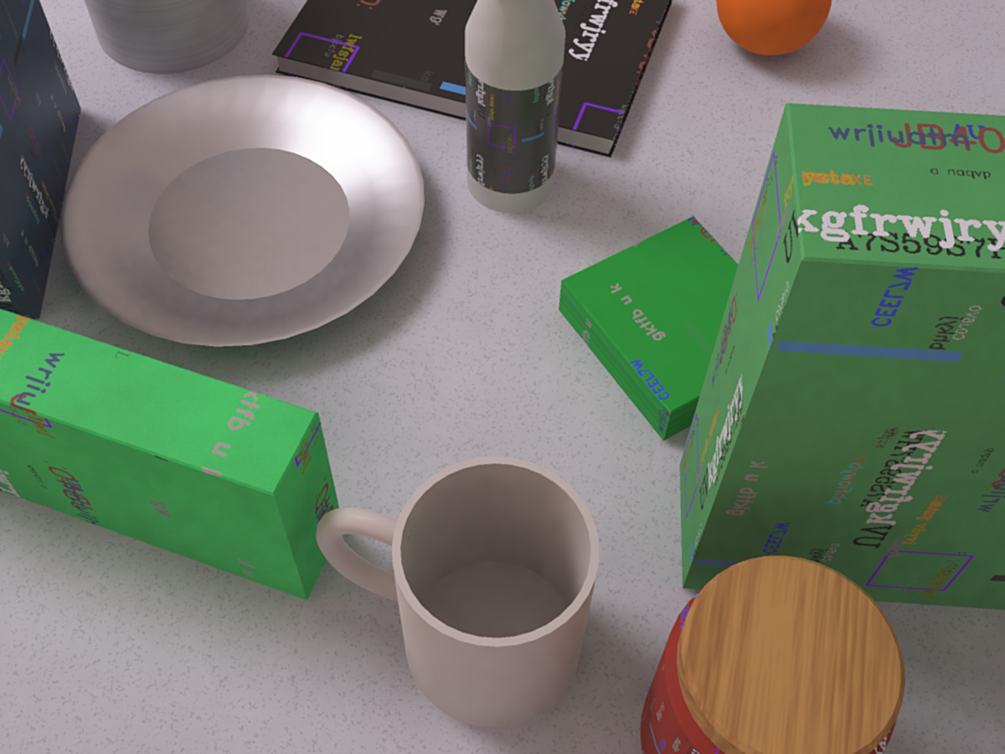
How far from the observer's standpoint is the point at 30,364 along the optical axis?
0.440m

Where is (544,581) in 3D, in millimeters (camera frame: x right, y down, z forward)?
(18, 87, 494)

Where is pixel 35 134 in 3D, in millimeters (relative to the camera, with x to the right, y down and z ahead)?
(-230, -119, 574)

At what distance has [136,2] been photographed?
24.59 inches

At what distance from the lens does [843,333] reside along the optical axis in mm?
339

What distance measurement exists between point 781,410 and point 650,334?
6.63 inches

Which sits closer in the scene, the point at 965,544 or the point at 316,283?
the point at 965,544

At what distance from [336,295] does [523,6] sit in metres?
0.161

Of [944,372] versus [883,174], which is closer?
[883,174]

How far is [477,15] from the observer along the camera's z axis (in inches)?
20.78

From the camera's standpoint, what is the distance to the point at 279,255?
1.933 feet

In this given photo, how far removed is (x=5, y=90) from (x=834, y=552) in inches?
16.51

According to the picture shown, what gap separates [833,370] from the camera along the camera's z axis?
1.165 ft

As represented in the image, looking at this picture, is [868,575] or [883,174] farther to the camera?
[868,575]

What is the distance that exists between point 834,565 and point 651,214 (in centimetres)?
22.4

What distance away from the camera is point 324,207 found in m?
0.608

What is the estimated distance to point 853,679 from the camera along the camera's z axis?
14.80 inches
